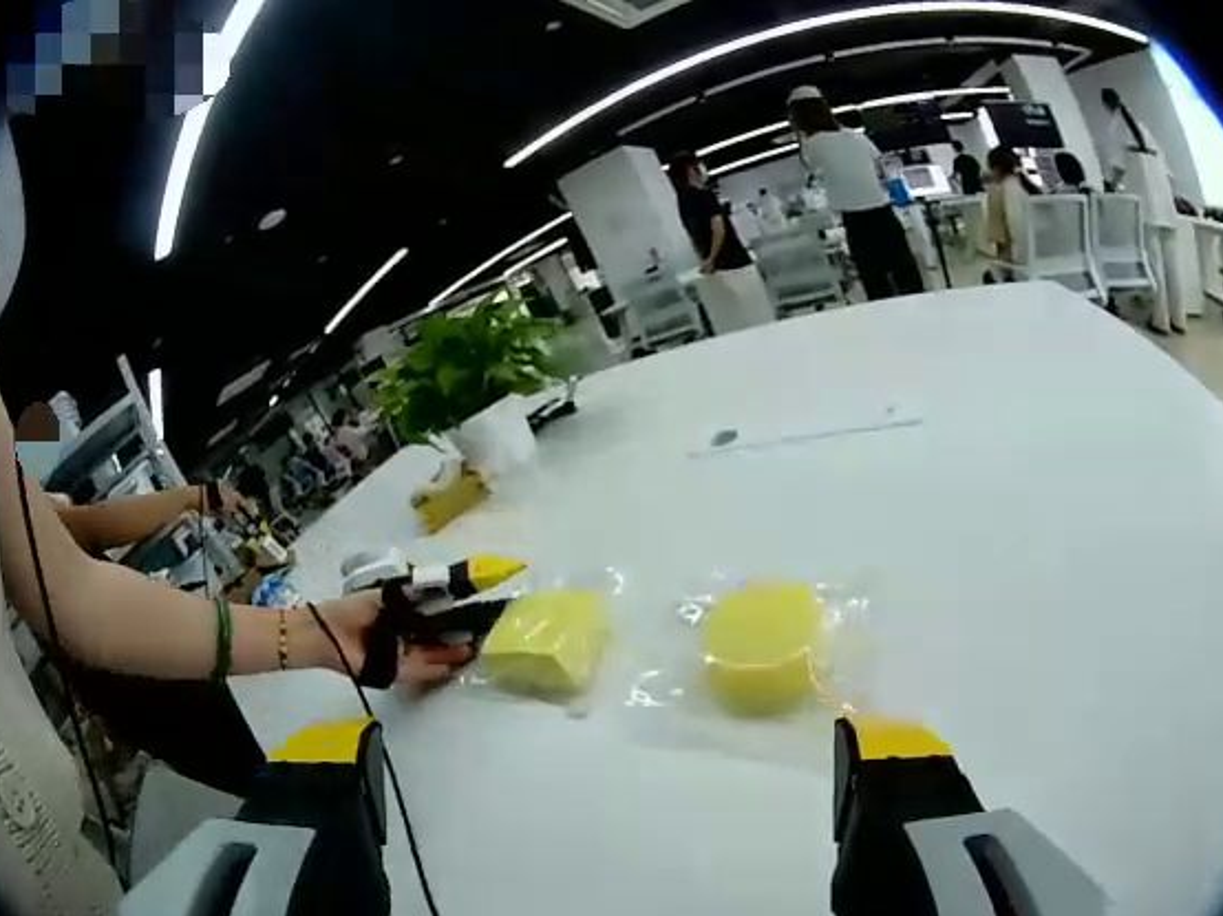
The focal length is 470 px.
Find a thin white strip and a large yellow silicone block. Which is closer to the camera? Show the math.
Thin white strip: pixel (400, 252), depth: about 413.7 cm
Large yellow silicone block: pixel (548, 638), depth: about 33.2 cm
Compare the depths: 33.2 < 413.7
Closer: large yellow silicone block
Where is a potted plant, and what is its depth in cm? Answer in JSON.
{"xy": [455, 387], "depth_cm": 69.0}
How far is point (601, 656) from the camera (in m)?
0.35
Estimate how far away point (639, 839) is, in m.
0.21
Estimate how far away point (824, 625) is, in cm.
24.1
